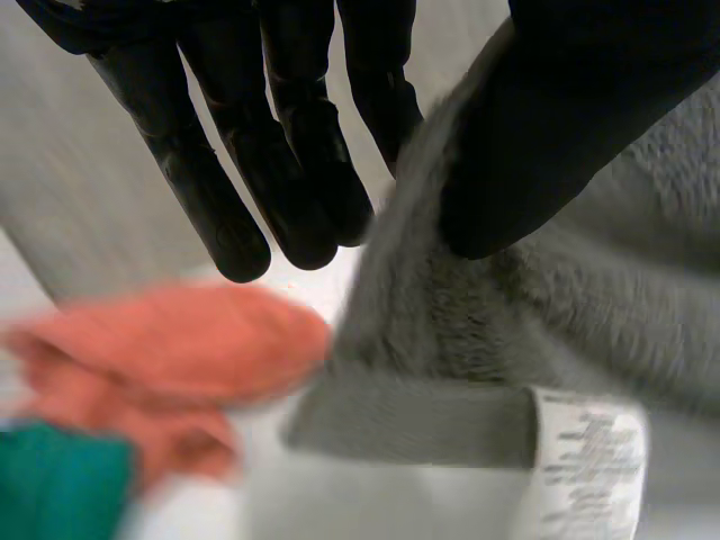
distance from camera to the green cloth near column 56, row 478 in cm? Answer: 25.7 cm.
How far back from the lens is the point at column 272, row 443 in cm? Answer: 28.2 cm.
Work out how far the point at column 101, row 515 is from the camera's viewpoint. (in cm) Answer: 24.7 cm.
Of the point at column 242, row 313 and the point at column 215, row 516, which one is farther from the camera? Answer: The point at column 242, row 313.
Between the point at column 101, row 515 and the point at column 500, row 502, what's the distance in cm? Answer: 21.9 cm.
